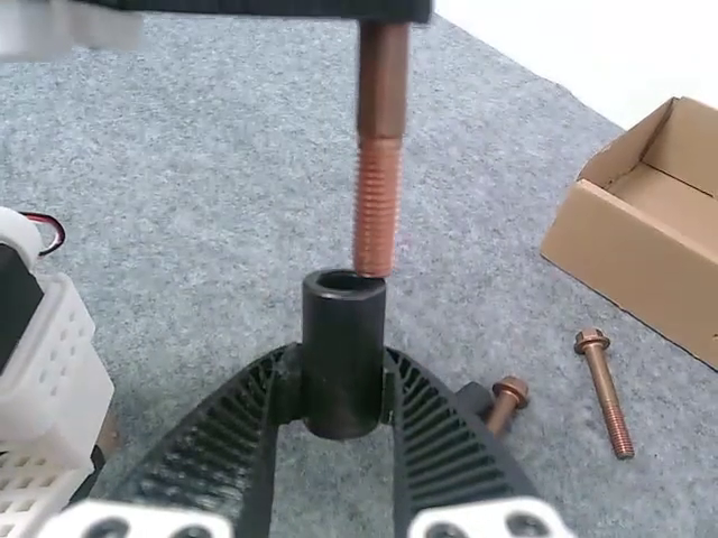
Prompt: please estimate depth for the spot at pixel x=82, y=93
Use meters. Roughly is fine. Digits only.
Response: 0.43

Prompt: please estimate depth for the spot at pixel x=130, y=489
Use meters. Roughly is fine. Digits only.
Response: 0.08

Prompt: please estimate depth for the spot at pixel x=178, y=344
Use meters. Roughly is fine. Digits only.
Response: 0.28

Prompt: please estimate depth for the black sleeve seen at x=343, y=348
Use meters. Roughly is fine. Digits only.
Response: 0.12

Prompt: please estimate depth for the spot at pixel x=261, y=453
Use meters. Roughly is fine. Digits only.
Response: 0.09

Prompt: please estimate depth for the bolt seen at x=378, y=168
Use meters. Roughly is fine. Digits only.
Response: 0.11

